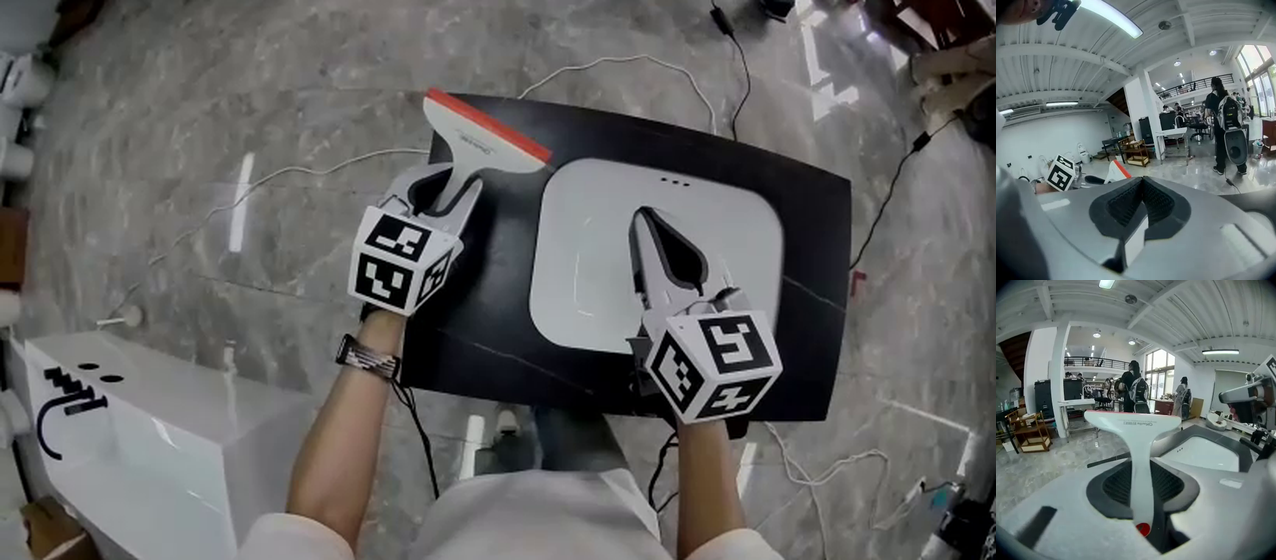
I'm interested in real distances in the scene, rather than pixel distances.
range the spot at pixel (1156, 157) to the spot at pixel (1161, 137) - 2.3 feet
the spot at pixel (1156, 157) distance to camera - 8.2 feet
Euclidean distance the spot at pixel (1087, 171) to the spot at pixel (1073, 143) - 6.3 feet
